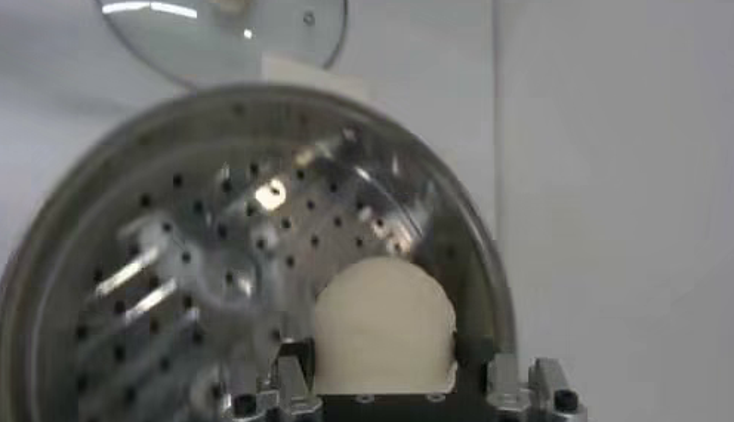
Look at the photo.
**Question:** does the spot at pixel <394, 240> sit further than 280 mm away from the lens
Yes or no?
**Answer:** Yes

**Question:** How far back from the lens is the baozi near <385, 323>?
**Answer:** 228 mm

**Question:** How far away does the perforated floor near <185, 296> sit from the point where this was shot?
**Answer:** 312 mm

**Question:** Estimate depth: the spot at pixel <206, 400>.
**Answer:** 298 mm

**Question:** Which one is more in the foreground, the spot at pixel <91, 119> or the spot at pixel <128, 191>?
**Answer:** The spot at pixel <128, 191>

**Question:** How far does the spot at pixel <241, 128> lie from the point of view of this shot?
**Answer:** 322 mm

